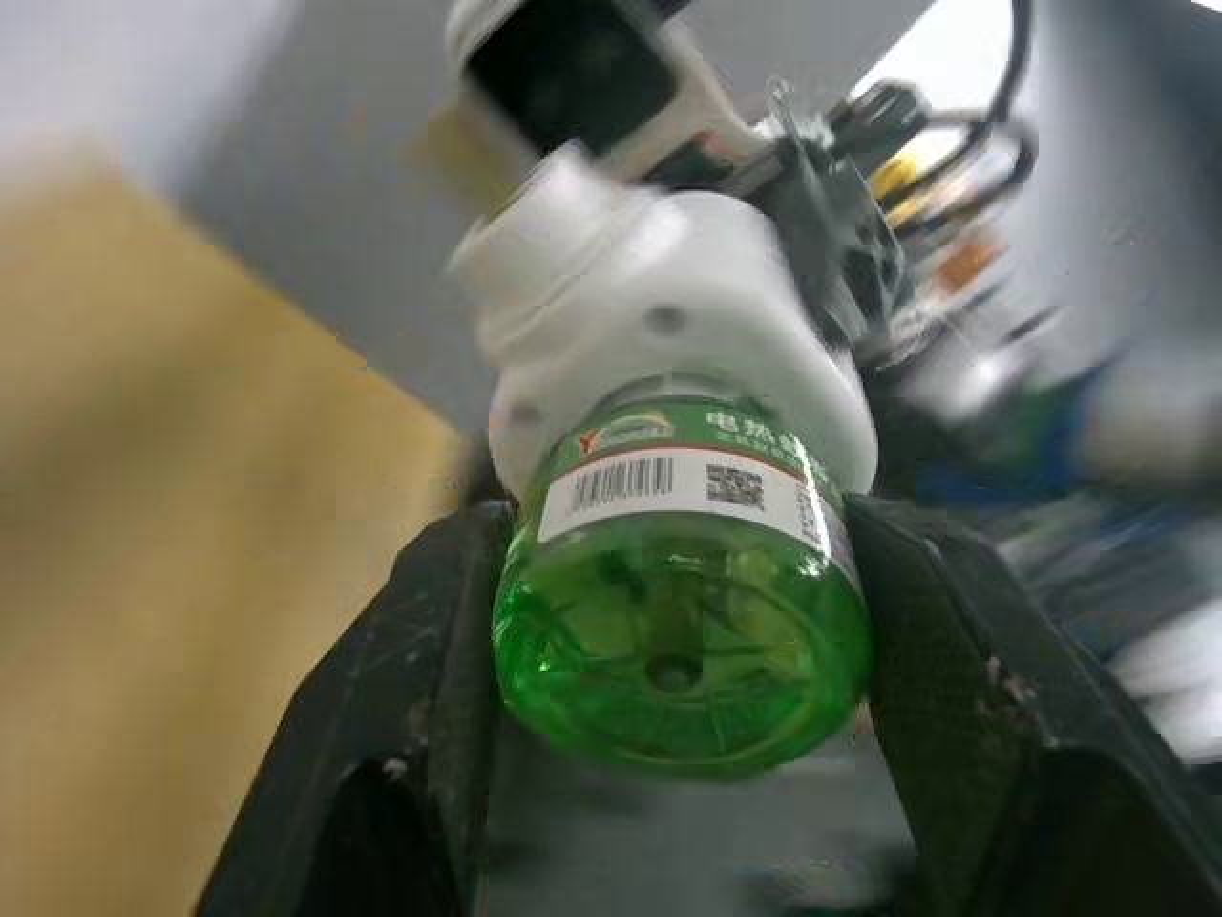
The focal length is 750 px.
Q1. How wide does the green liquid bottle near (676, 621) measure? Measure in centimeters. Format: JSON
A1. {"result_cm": 3.6}

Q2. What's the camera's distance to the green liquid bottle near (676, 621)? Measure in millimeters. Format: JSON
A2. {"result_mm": 75}

